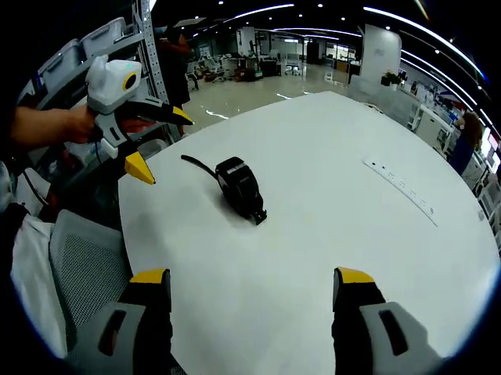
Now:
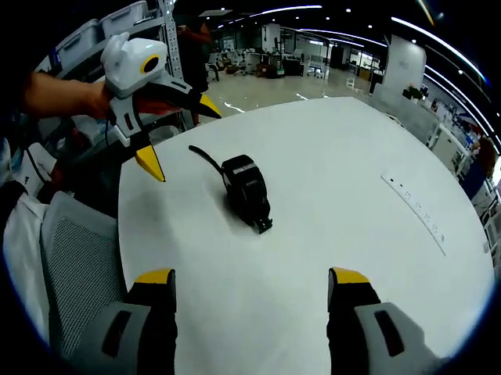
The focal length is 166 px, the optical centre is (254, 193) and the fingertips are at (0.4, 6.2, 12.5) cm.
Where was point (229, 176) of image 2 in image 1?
[224, 177]
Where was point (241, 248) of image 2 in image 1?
[240, 241]
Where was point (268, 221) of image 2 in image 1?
[262, 212]
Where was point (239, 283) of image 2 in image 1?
[239, 276]
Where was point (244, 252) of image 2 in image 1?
[243, 245]
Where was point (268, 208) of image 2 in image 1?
[262, 201]
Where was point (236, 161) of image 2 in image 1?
[229, 163]
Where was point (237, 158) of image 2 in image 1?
[229, 160]
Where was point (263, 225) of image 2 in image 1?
[259, 216]
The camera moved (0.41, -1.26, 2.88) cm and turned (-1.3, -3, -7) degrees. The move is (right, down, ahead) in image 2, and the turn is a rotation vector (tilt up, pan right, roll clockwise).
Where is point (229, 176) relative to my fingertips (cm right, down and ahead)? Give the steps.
Match in image 1: (224, 177)
Lens distortion: small
Without the rotation = (224, 177) rotated by (1.3, 3, 7) degrees = (235, 170)
Disparity in x = 235 - 229 = 6 px, too small to triangulate
Depth by eye ~ 22.2 cm
Right of the camera = (x - centre x) * depth / focal length = (229 - 254) * 22.2 / 166 = -3.3 cm
Down from the camera = (y - centre y) * depth / focal length = (176 - 193) * 22.2 / 166 = -2.3 cm
From the fingertips = (right, down, depth) - fingertips = (-3.3, -2.3, 22.2) - (0.4, 6.2, 12.5) = (-3.7, -8.5, 9.7) cm
Would the fingertips close on that exact spot? no
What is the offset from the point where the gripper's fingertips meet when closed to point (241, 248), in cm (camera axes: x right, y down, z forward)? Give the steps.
Match in image 1: (240, 241)
Lens distortion: too large to triangulate
Depth by eye ~ 23.3 cm
Right of the camera ~ -1.9 cm
Down from the camera ~ 8.2 cm
From the fingertips = (right, down, depth) - fingertips = (-1.9, 8.2, 23.3) - (0.4, 6.2, 12.5) = (-2.3, 2.0, 10.8) cm
Would the fingertips close on that exact spot? no
